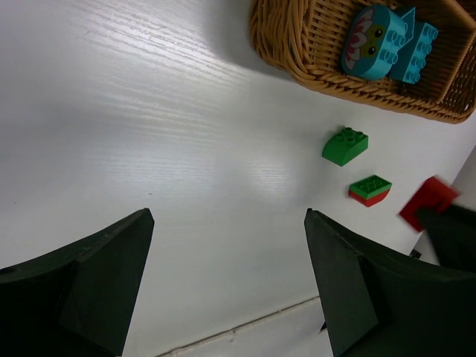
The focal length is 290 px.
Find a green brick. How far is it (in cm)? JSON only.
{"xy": [349, 143], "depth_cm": 34.1}
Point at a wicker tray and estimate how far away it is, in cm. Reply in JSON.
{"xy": [298, 35], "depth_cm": 18.2}
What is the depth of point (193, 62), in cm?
21.7
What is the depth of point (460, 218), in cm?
30.4
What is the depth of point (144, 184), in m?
0.24
